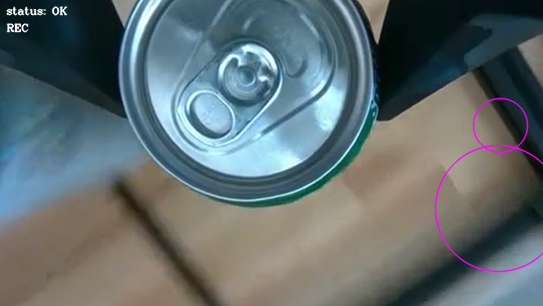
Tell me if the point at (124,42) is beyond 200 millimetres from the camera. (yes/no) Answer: no
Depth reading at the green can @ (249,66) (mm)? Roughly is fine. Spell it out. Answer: eighty-three millimetres
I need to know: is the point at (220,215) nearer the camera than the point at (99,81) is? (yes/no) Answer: no
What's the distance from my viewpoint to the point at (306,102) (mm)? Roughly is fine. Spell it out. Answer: eighty-four millimetres
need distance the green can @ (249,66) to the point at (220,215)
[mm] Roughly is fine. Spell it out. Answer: one hundred seventy-one millimetres
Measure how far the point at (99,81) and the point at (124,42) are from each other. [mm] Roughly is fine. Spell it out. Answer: twelve millimetres
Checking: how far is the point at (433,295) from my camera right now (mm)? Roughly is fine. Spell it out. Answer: two hundred thirty-three millimetres
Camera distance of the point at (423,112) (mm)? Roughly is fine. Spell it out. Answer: two hundred thirty-three millimetres
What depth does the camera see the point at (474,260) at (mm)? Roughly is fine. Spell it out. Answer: two hundred thirty-one millimetres
